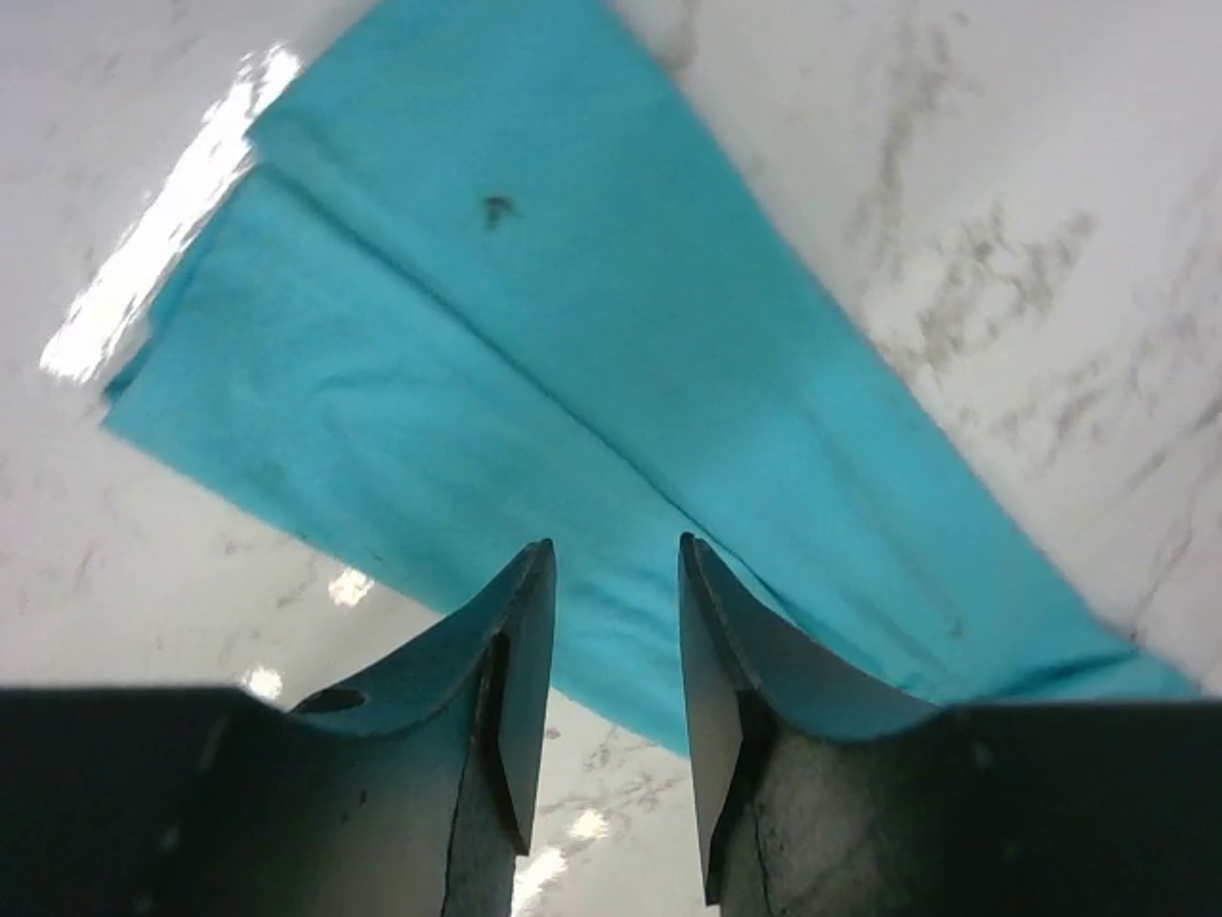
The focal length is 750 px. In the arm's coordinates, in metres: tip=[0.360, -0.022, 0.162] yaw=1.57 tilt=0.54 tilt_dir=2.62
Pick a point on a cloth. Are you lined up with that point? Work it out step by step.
Cloth: pixel (493, 310)
Where the gripper would land: (502, 359)
Error right in the image ≈ -0.002 m
Error up in the image ≈ 0.018 m
Image right, in the arm's axes = (cos(yaw), sin(yaw)) = (cos(1.57), sin(1.57)) = (0.001, 1.000)
Image up, in the arm's axes = (-sin(yaw), cos(yaw)) = (-1.000, 0.001)
Move = error right × image right + error up × image up = -0.002 × (0.001, 1.000) + 0.018 × (-1.000, 0.001) = (-0.018, -0.002) m
Target = tip + move = (0.360, -0.022) + (-0.018, -0.002) = (0.342, -0.024) m
Length of the move = √((-0.018)² + (-0.002)²) = 0.018 m
Lined up (within 0.02 m)? 0.018 < 0.02, so yes
